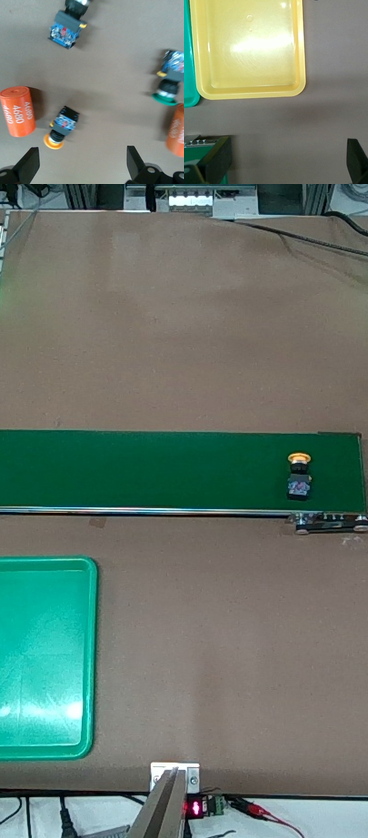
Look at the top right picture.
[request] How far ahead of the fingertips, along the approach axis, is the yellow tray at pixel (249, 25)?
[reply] 35 centimeters more.
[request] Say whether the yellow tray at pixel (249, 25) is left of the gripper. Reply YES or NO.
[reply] YES.
